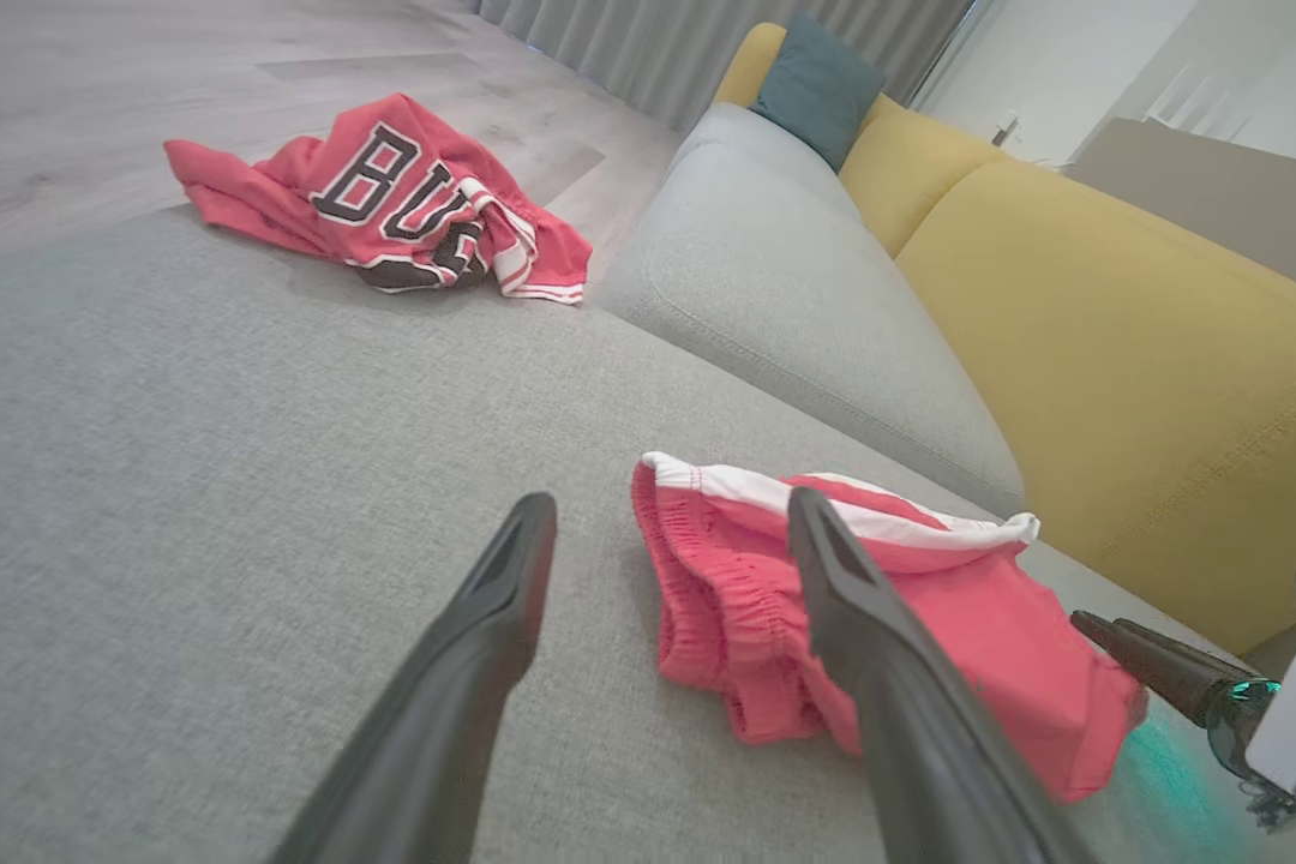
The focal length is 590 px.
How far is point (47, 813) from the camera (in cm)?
12.0
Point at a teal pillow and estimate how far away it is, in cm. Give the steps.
Location: (821, 88)
Edges: (772, 67), (864, 115)
Size in the image = √((864 − 772)² + (115 − 67)²) = 104 px
Real size ≈ 43.0 cm
Distance from the camera = focal length × real size ÷ size in the image = 590 × 43.0 ÷ 104 = 243.9 cm
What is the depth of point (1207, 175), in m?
1.115
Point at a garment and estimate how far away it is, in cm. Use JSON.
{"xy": [395, 199], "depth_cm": 29.9}
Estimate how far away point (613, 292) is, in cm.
63.7
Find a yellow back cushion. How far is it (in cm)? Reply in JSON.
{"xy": [1216, 409], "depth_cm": 58.3}
